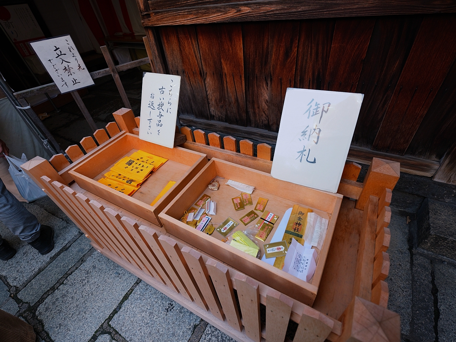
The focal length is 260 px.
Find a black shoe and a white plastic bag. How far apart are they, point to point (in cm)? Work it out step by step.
Black shoe: pixel (44, 240), depth ≈ 141.2 cm
White plastic bag: pixel (24, 179), depth ≈ 158.0 cm
Difference across the image ≈ 41.1 cm
Depth difference = 158.0 - 141.2 = 16.8 cm
Straight-line distance = sqrt(difference across the image^2 + depth difference^2) = sqrt(41.1^2 + 16.8^2) = 44.4 cm
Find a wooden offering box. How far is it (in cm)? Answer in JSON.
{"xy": [275, 205], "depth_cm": 94.1}
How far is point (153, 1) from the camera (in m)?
1.193
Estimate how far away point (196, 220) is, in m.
0.924
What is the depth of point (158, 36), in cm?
133.8
